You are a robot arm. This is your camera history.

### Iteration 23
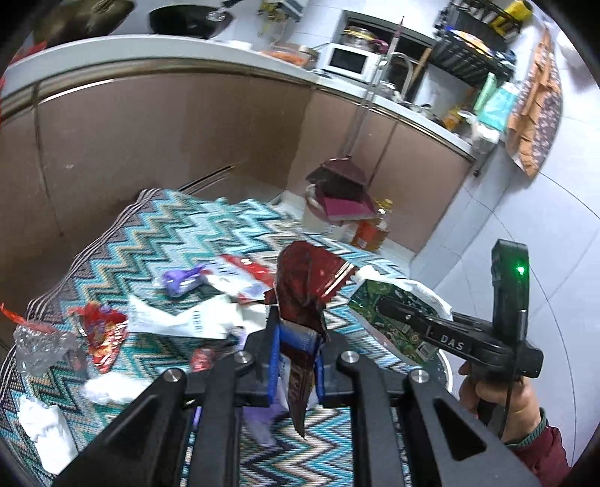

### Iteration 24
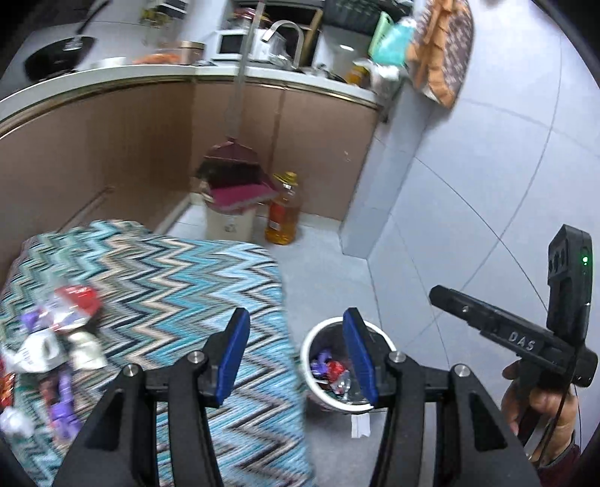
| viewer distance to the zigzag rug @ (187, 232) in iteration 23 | 36.8 cm. |
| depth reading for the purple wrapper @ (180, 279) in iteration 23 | 26.6 cm. |
